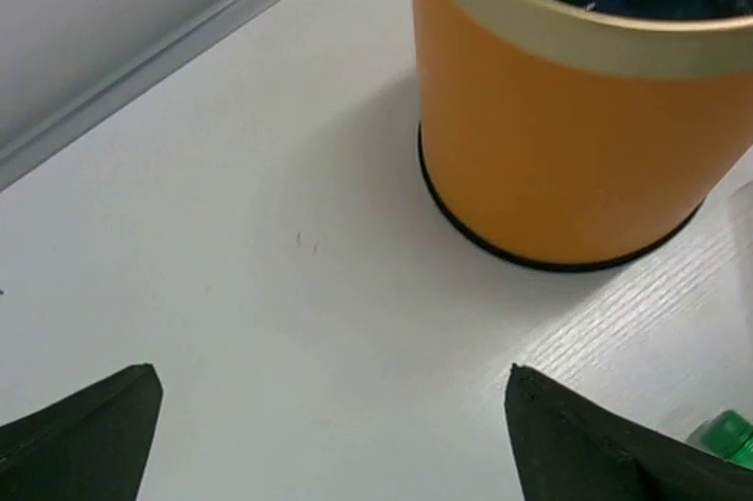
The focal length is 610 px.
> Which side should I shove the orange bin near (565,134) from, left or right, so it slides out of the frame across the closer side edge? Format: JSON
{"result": "left"}
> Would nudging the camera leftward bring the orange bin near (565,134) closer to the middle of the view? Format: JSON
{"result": "no"}
